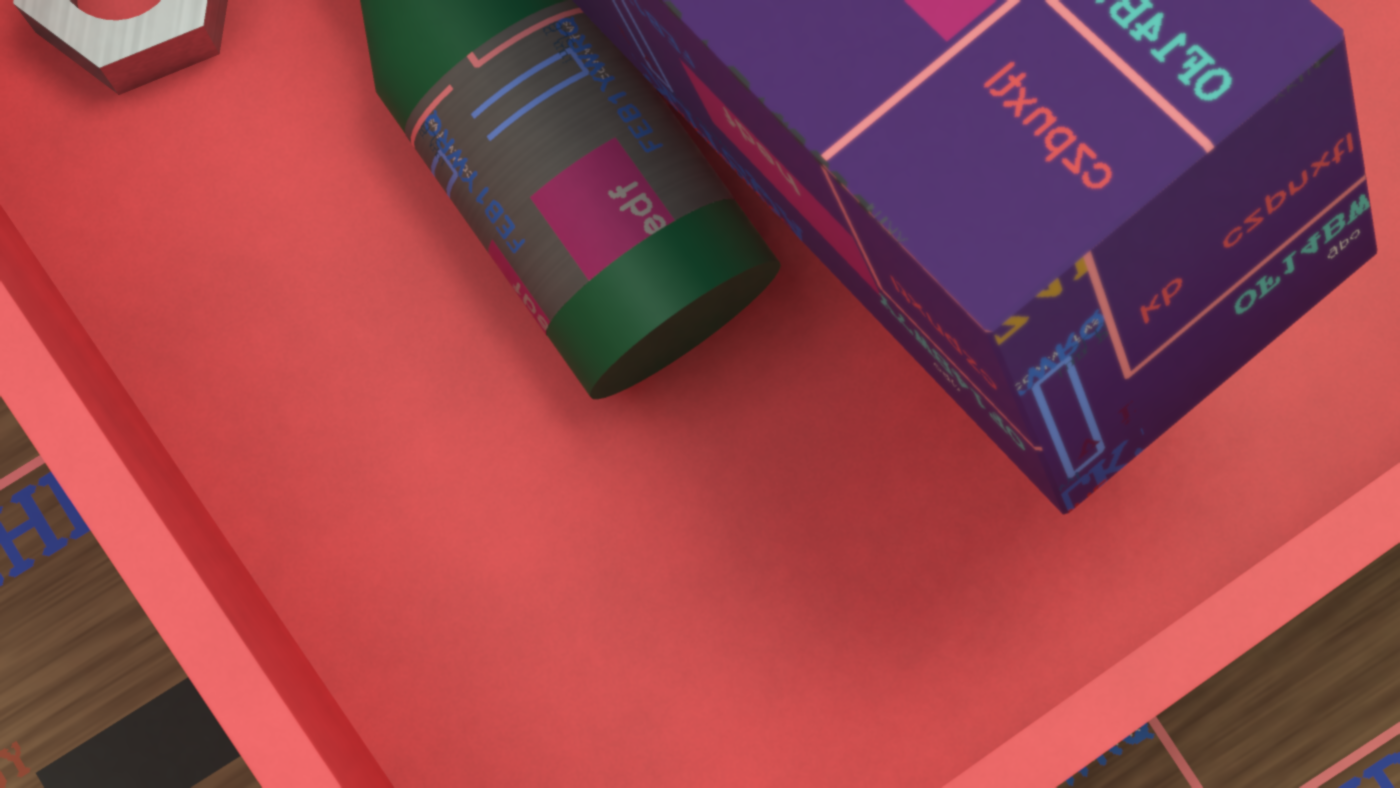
Distance of the spot at pixel (777,324) from the lens? A rough figure will do.
approximately 0.62m
Under 1m from the camera, the spot at pixel (110,92)? Answer yes or no.
yes
Of the two, the spot at pixel (624,651) and the spot at pixel (1277,572), which one is farther back?
the spot at pixel (624,651)
